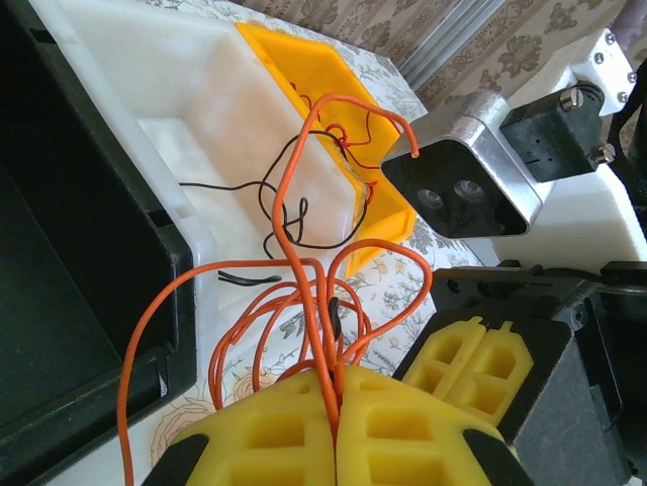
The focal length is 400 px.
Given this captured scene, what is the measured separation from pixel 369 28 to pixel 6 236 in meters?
0.60

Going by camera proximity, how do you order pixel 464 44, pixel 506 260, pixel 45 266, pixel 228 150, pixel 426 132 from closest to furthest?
pixel 426 132, pixel 506 260, pixel 45 266, pixel 228 150, pixel 464 44

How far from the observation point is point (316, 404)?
73mm

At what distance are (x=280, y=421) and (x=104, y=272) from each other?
0.421ft

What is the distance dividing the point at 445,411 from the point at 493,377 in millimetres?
45

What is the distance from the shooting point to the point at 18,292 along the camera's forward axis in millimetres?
170

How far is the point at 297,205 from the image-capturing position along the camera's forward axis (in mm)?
250

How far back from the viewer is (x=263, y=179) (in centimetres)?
26.0

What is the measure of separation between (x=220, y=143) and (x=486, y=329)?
0.22 metres

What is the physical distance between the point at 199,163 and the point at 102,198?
13.3 centimetres

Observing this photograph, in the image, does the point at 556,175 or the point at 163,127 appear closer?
the point at 556,175

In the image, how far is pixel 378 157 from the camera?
344 millimetres

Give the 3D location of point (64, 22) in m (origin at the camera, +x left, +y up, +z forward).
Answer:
(0.110, 0.092, 0.163)

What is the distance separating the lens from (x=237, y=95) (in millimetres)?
256

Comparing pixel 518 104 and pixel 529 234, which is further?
pixel 529 234

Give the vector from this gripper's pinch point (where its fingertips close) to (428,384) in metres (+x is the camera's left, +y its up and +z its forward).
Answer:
(-0.030, -0.010, 0.029)

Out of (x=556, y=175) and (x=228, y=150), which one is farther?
(x=228, y=150)

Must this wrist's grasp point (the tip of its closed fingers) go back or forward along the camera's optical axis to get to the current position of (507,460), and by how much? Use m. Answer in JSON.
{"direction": "back", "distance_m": 0.038}

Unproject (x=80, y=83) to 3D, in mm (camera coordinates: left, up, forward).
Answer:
(97, 63, 153)

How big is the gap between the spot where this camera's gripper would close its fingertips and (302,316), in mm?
174

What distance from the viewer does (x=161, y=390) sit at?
154 millimetres

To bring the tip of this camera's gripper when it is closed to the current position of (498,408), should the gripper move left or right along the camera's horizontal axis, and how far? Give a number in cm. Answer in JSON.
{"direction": "right", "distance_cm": 4.2}

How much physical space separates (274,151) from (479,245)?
0.33 meters

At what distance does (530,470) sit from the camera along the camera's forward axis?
91 millimetres

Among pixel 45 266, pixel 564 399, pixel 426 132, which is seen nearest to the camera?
pixel 564 399

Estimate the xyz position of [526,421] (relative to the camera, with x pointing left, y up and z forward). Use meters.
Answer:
(-0.046, -0.041, 0.091)

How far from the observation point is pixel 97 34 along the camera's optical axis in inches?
7.62
